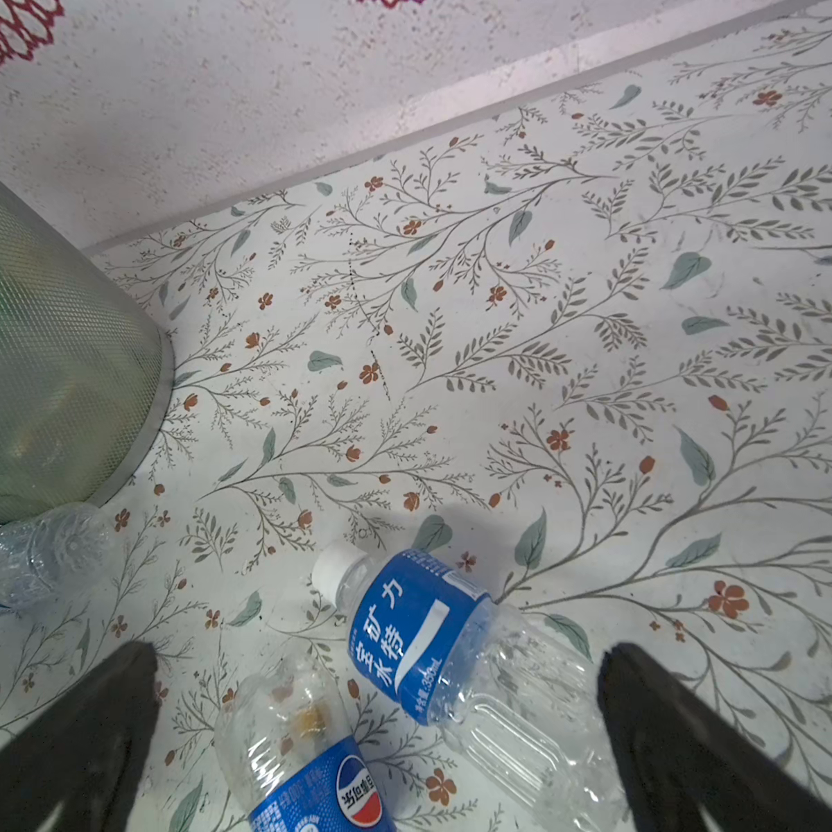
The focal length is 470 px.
Query: Check: the blue-capped bottle at 298,763 lies to the left of the end effector? Write 1 for yes and 0 for no.
Result: 1
Query: Is it an upward or downward move in the gripper's image to point at the blue-capped bottle at 298,763?
Result: down
Query: Could you work out how far sideways the hand has to go to line up with the white-capped bottle at 419,634 in centimeters?
Result: right 1.6 cm
Query: Given the gripper's current pointing direction, how far ahead of the fingertips is the blue-capped bottle at 298,763 in centimeters?
Result: 6.6 cm
